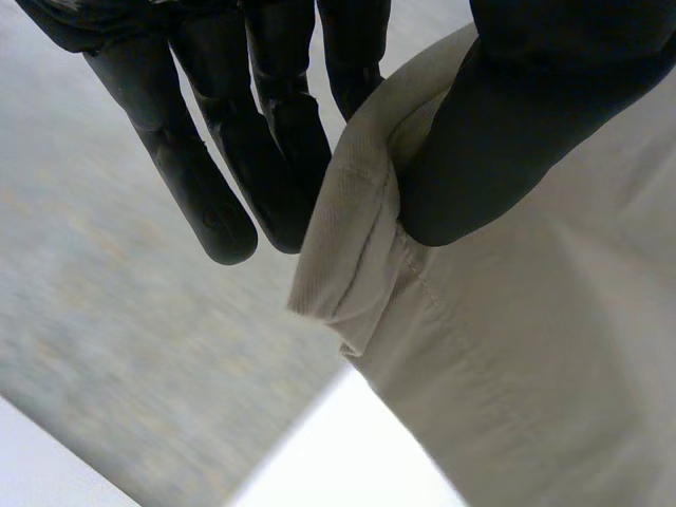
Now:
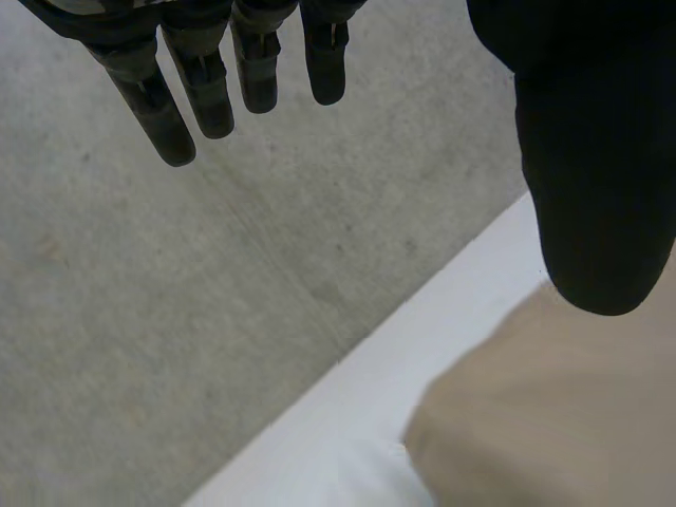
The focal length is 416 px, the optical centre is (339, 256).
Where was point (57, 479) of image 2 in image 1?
[191, 418]
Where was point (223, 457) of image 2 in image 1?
[319, 391]
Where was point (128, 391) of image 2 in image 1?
[231, 345]
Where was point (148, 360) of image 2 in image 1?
[243, 317]
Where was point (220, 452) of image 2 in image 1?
[315, 387]
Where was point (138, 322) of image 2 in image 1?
[229, 286]
